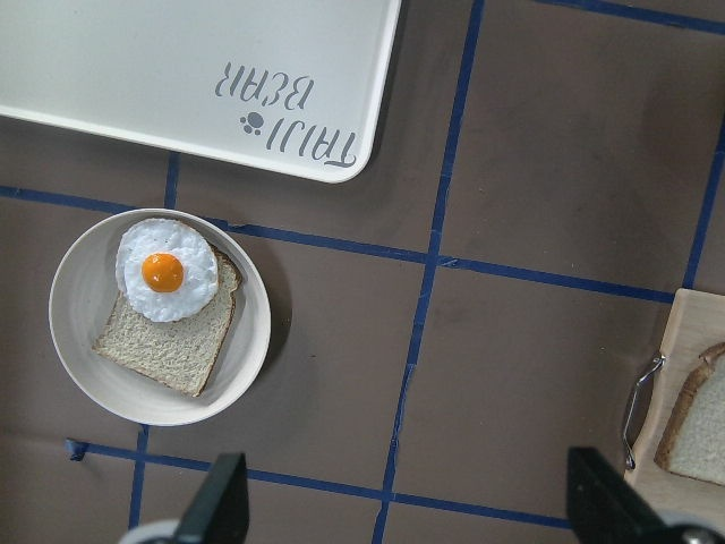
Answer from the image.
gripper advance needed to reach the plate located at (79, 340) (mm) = 319
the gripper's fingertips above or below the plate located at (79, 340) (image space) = below
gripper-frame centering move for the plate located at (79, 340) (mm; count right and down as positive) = (-274, 41)
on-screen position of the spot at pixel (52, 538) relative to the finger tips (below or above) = below
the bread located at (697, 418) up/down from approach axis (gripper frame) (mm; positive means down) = 109
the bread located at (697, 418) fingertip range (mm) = 433
